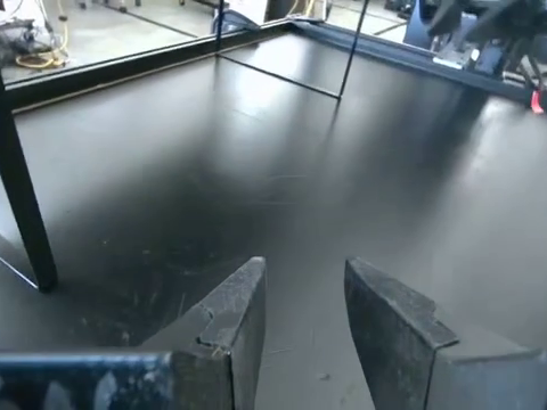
What's the difference between how far the spot at pixel (x=527, y=231) is and how far the spot at pixel (x=95, y=305) is from the camera, in centimeters?
Answer:
About 10.9 cm
What's the difference between how far the spot at pixel (x=170, y=29) is and how far the spot at pixel (x=447, y=270) is from the camera, in centimeters?
Answer:
About 309.5 cm
What's the difference between how far the spot at pixel (x=10, y=43) is and how far the spot at pixel (x=424, y=215) is from the camera, in centimeters?
Answer:
About 230.1 cm
Tell me how far into the scene the spot at pixel (x=21, y=54) sits, measured from the camera. In centimeters, please.
Answer:
About 261.0 cm
how far is it the spot at pixel (x=21, y=54) to the spot at pixel (x=95, y=305)
In centimeters, please.
Answer:
About 316.8 cm
If you measured straight from the spot at pixel (x=527, y=231) to the spot at pixel (x=424, y=215) with a ruler, what would you get, in centimeters?
Answer:
About 8.6 cm
Give me the direct distance from the spot at pixel (x=10, y=43) to the spot at pixel (x=447, y=270). In centimeters, please.
Answer:
About 329.4 cm
